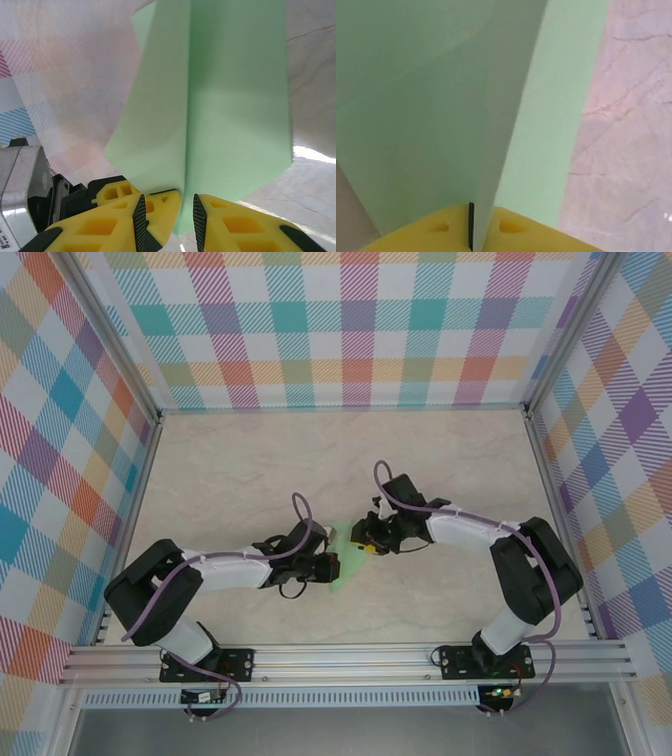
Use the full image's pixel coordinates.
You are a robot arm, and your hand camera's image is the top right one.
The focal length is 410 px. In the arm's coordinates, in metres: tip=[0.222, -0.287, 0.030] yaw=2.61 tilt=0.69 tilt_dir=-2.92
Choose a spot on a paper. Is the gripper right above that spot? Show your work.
Paper: pixel (435, 12)
Where the gripper would land: (446, 212)
Gap right in the image ≈ -0.002 m
Gap up in the image ≈ 0.051 m
Image right, in the arm's axes = (cos(yaw), sin(yaw)) = (cos(2.61), sin(2.61)) = (-0.862, 0.507)
Image up, in the arm's axes = (-sin(yaw), cos(yaw)) = (-0.507, -0.862)
Move = gap right * image right + gap up * image up = -0.002 * (-0.862, 0.507) + 0.051 * (-0.507, -0.862) = (-0.024, -0.045) m
Goal = tip + move = (0.222, -0.287) + (-0.024, -0.045) = (0.198, -0.332) m
Distance to move = sqrt((-0.024)^2 + (-0.045)^2) = 0.051 m
Lined up (within 0.02 m)? 0.051 >= 0.02, so no
